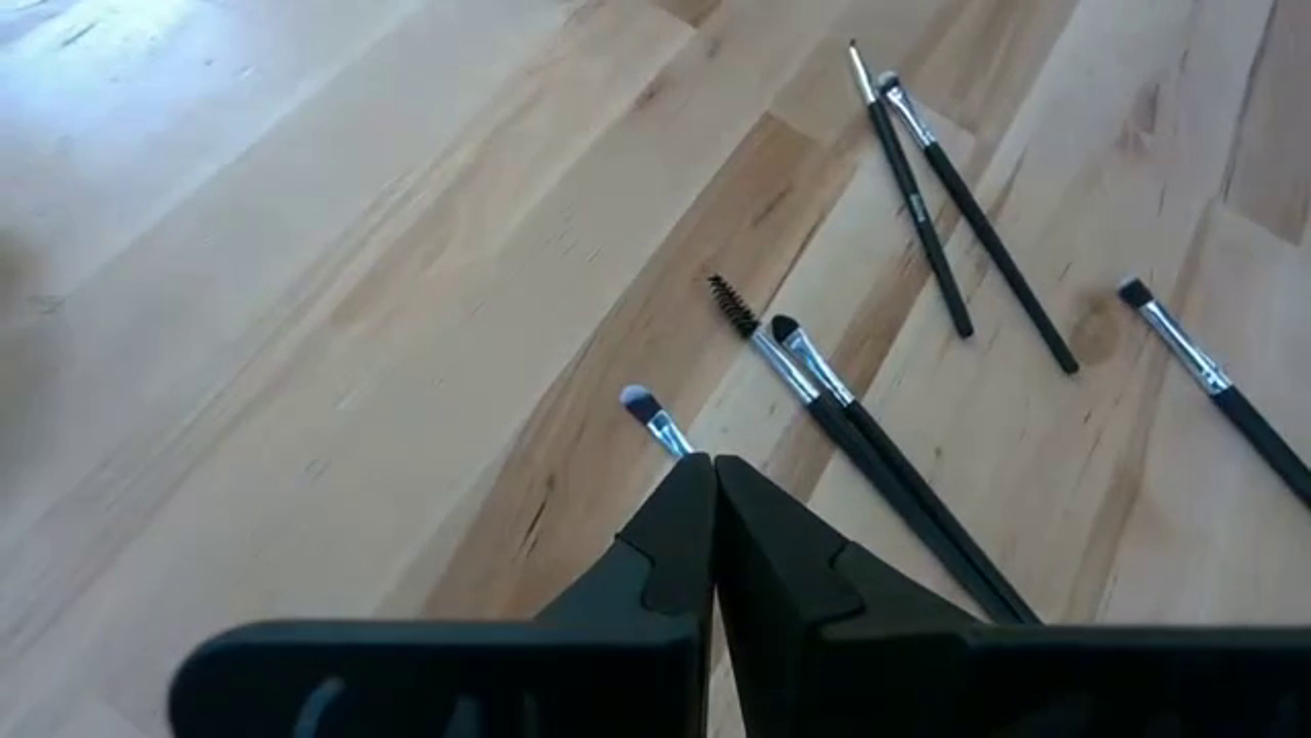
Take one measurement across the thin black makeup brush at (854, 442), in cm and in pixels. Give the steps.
True size ≈ 13.1 cm
Edges: (712, 280), (984, 589)
Size in pixels = √((984 - 712)² + (589 - 280)²) = 412 px
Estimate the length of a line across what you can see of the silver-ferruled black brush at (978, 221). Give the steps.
True size ≈ 14.3 cm
Edges: (881, 74), (1076, 370)
Size in pixels = √((1076 - 881)² + (370 - 74)²) = 354 px
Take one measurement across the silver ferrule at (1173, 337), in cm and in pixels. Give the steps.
True size ≈ 4.0 cm
Edges: (1144, 307), (1223, 389)
Size in pixels = √((1223 - 1144)² + (389 - 307)²) = 114 px
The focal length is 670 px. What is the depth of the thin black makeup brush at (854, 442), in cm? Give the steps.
Distance from the camera = focal length · true size / size in pixels = 670 · 13.1 / 412 = 21.3 cm
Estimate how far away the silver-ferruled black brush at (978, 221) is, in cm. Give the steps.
Distance from the camera = focal length · true size / size in pixels = 670 · 14.3 / 354 = 27.1 cm
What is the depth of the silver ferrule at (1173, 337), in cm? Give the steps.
Distance from the camera = focal length · true size / size in pixels = 670 · 4.0 / 114 = 23.5 cm
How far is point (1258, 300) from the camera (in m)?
0.268
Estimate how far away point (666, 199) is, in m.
0.242
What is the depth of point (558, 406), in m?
0.208
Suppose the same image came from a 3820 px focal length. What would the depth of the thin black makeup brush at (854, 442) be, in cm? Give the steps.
Distance from the camera = focal length · true size / size in pixels = 3820 · 13.1 / 412 = 121.5 cm
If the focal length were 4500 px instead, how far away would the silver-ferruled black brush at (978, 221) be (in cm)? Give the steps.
Distance from the camera = focal length · true size / size in pixels = 4500 · 14.3 / 354 = 181.8 cm
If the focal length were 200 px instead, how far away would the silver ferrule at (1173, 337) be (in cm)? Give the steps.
Distance from the camera = focal length · true size / size in pixels = 200 · 4.0 / 114 = 7.0 cm
